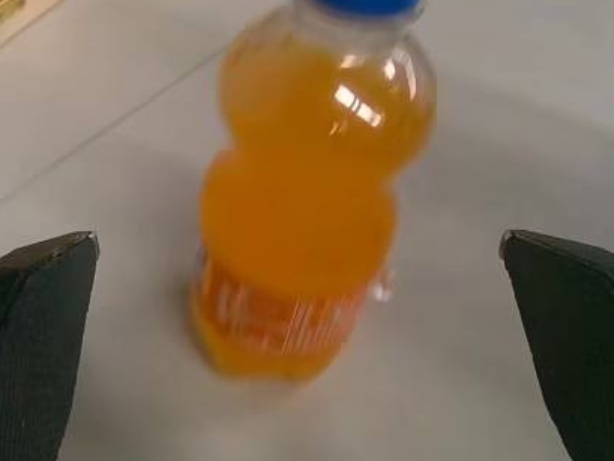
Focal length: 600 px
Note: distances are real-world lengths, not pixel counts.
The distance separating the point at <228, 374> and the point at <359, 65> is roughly 0.114 metres.
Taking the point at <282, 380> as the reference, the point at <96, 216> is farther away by 0.033 metres.
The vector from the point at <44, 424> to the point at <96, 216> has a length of 0.166 metres.
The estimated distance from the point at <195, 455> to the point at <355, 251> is 0.078 metres.
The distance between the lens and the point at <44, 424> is 0.073 metres.
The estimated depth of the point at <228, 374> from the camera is 0.192 metres.
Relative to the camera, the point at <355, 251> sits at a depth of 0.153 metres.
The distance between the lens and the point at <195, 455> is 0.172 metres.
